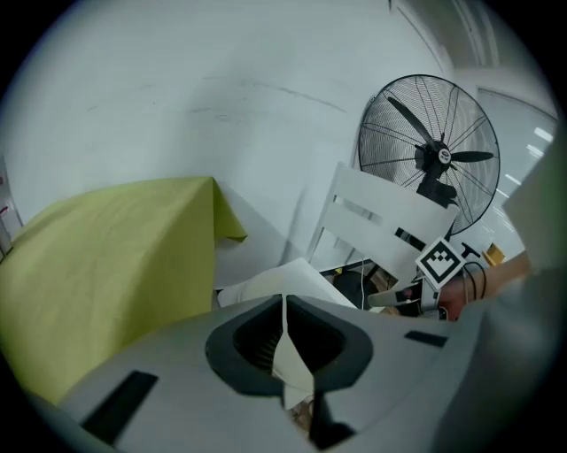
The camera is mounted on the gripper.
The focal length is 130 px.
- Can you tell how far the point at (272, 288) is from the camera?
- 0.440 metres.
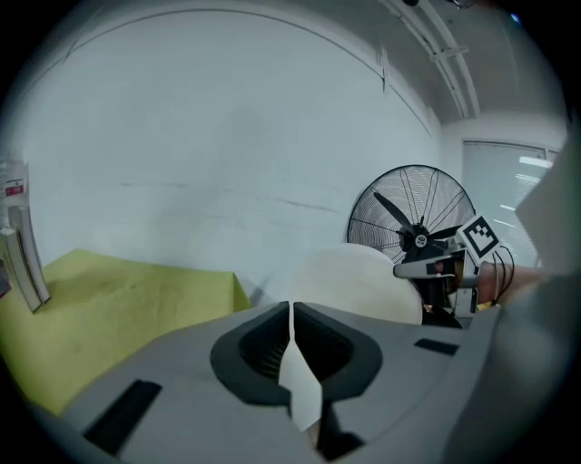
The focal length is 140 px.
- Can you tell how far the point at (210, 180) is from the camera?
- 0.472 metres.
